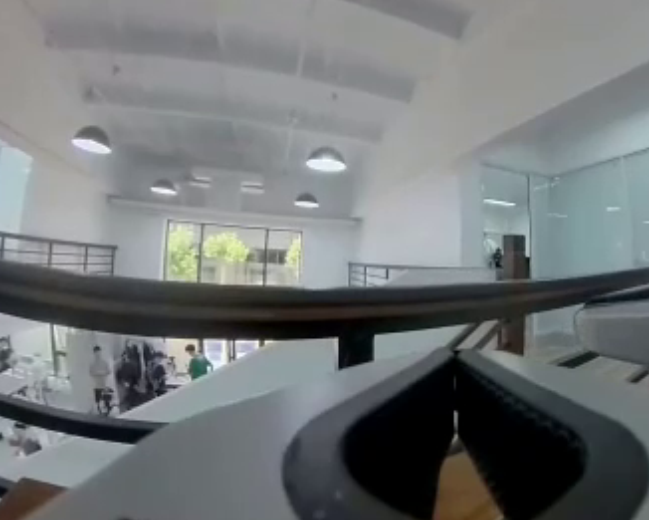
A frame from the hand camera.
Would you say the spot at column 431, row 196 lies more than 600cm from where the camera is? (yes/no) no
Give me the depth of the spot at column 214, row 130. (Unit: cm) The camera is 520.1cm from the spot at column 214, row 130.
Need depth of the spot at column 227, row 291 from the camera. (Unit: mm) Roughly 454mm.
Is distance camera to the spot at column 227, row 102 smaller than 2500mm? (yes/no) no
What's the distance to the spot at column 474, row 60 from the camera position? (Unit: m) Maybe 2.322m.
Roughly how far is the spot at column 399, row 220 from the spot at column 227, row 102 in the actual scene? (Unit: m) Around 3.307m, point to point.
